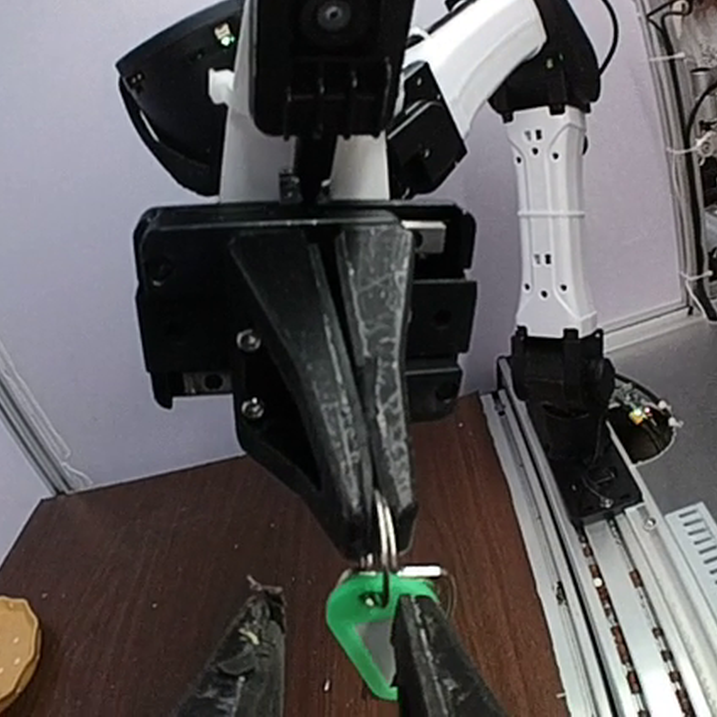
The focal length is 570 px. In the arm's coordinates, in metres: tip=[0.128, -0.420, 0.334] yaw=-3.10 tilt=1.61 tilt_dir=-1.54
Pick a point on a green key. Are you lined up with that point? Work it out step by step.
Green key: at (361, 607)
Going straight down, the gripper lands at: (353, 641)
Offset right in the image ~ 0.003 m
Offset up in the image ~ 0.004 m
Image right, in the arm's axes = (cos(yaw), sin(yaw)) = (cos(-3.10), sin(-3.10)) = (-0.999, -0.042)
Image up, in the arm's axes = (-sin(yaw), cos(yaw)) = (0.042, -0.999)
Move = offset right * image right + offset up * image up = 0.003 * (-0.999, -0.042) + 0.004 * (0.042, -0.999) = (-0.003, -0.004) m
Target = tip + move = (0.128, -0.420) + (-0.003, -0.004) = (0.125, -0.424) m
Distance to move = sqrt((-0.003)**2 + (-0.004)**2) = 0.005 m
Lined up (within 0.02 m)? 0.005 < 0.02, so yes
